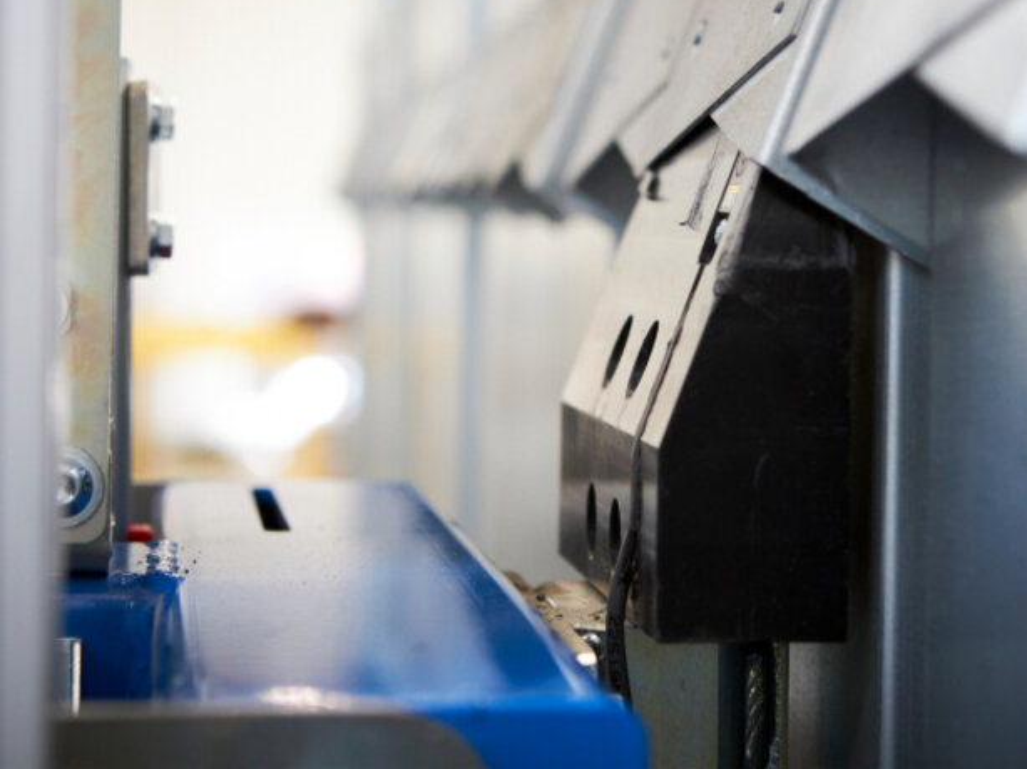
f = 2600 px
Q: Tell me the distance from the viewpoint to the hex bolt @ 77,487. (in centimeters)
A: 82.3
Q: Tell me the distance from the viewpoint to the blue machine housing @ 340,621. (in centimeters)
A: 77.0
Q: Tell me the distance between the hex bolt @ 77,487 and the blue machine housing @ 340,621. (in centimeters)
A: 10.9
